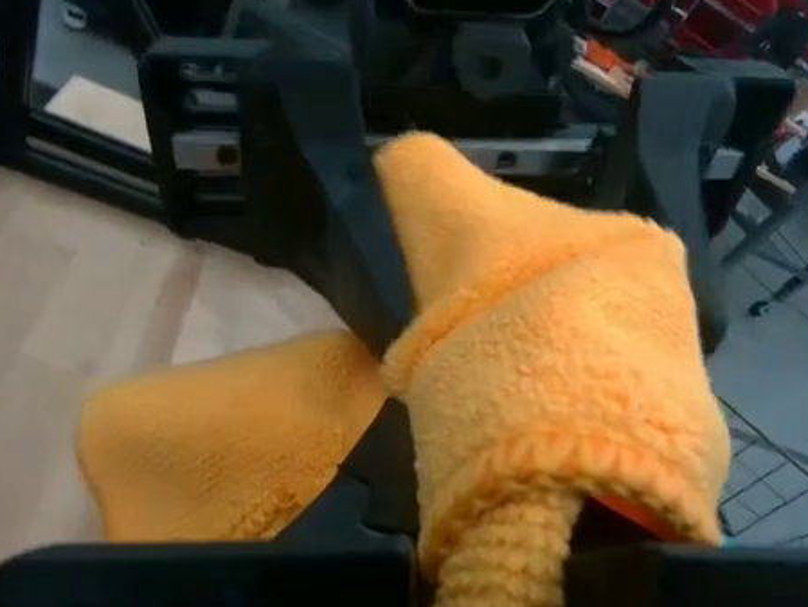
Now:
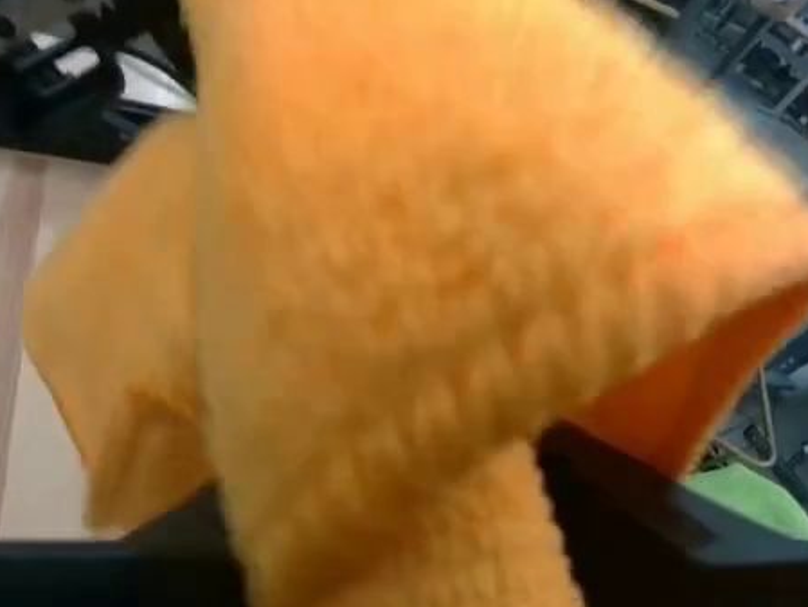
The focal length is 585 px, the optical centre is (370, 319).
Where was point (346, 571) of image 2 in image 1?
moved
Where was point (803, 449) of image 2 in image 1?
out of view
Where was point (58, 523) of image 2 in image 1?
hidden
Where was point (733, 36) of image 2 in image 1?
out of view
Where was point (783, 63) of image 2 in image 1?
out of view
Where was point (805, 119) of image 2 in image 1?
out of view
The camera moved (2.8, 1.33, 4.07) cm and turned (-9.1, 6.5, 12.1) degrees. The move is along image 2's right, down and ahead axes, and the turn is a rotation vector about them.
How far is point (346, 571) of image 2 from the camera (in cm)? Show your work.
Same point in image 1: it moved, so can't triangulate
Depth ≈ 5.8 cm
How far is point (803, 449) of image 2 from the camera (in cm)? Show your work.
Same point in image 1: out of view, so can't triangulate
Depth ≈ 202.9 cm
